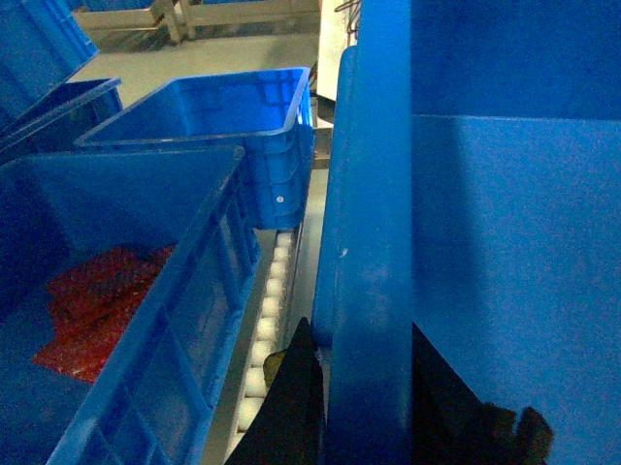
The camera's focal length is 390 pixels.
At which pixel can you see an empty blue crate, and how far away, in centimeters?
(223, 126), 93.0 cm
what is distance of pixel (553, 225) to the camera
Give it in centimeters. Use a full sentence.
Pixel (553, 225) lies at roughly 25.1 cm from the camera.
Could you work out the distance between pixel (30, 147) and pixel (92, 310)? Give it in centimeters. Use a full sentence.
Pixel (92, 310) lies at a distance from pixel (30, 147) of about 36.9 cm.
